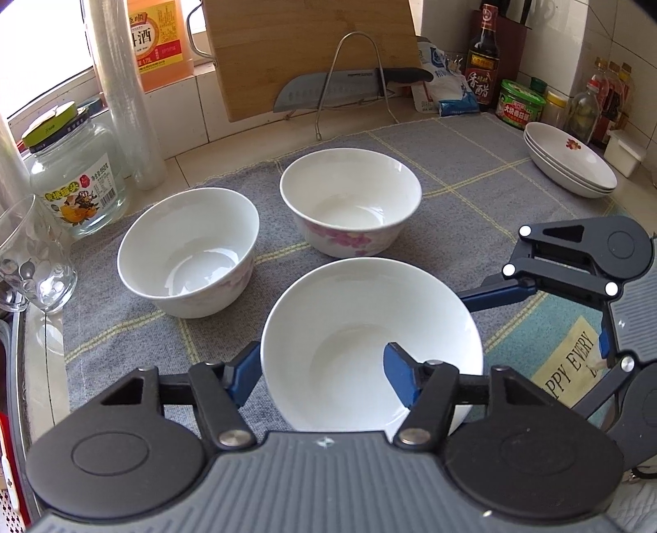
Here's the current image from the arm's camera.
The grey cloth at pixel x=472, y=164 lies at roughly 14.2 in from the camera.
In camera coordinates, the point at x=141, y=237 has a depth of 8.1 in.
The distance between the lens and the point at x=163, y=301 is 6.5 in.
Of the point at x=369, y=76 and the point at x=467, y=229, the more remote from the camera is the point at x=369, y=76.
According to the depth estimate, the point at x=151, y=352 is 7.6 in from the camera.
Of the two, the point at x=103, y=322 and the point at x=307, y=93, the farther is the point at x=307, y=93.
